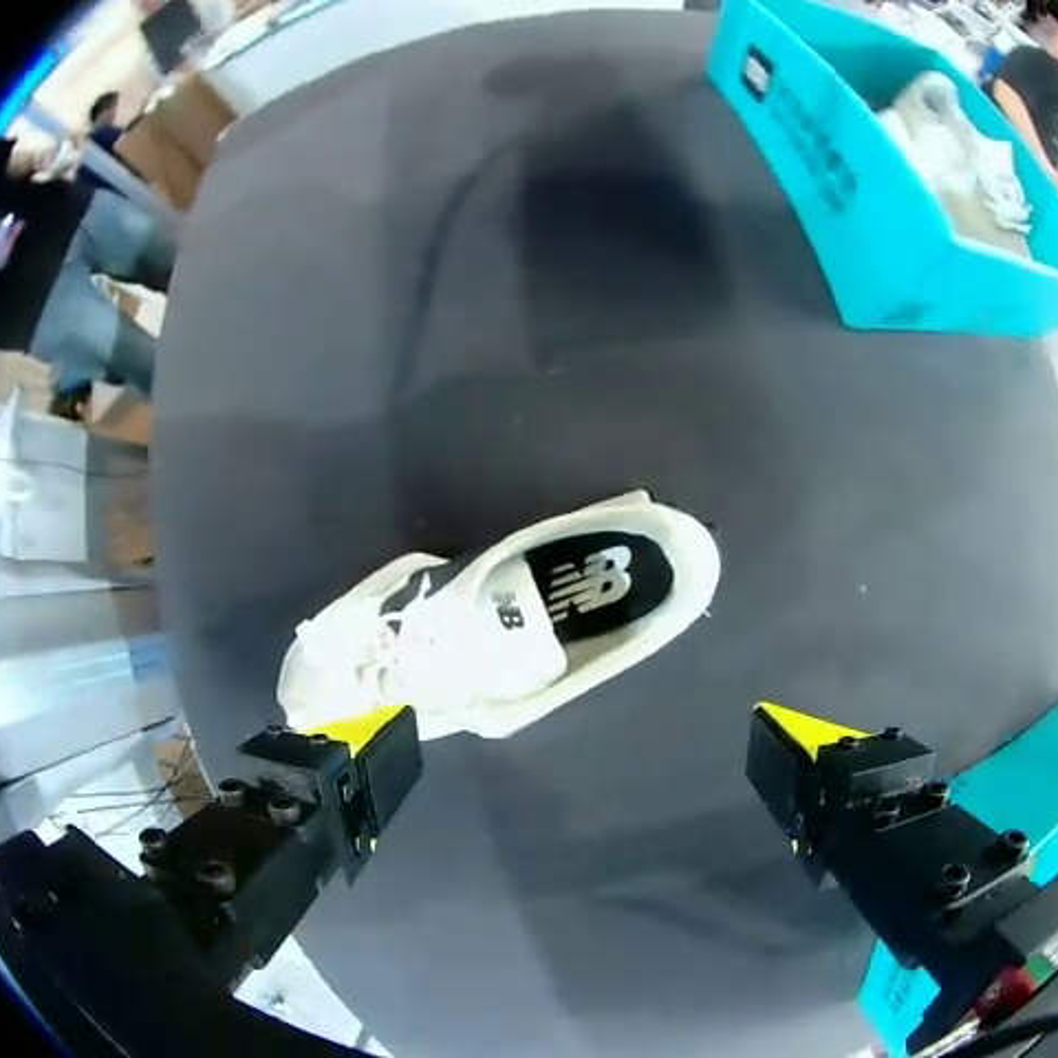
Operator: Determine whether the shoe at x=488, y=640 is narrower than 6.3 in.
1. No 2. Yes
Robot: 2. Yes
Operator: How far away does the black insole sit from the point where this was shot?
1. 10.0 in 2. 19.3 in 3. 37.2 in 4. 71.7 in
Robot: 1. 10.0 in
